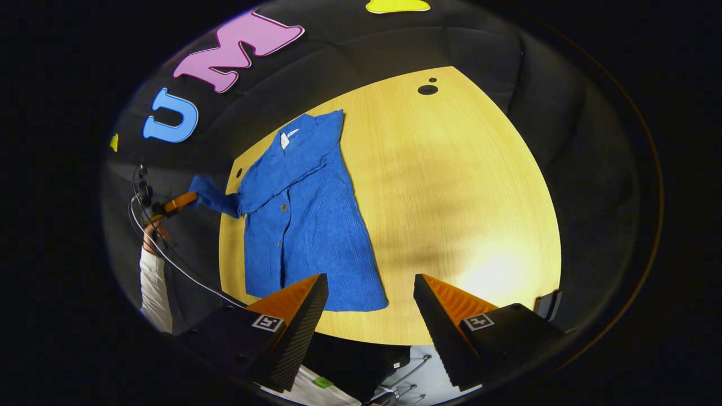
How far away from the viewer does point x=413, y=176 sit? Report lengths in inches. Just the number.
12.4
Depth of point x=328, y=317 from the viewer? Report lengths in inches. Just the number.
12.3
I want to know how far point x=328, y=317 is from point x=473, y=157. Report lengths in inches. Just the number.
18.3
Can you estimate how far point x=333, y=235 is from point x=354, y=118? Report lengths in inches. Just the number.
14.1
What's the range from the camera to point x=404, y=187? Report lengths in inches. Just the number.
12.5
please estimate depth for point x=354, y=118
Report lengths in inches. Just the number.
17.4
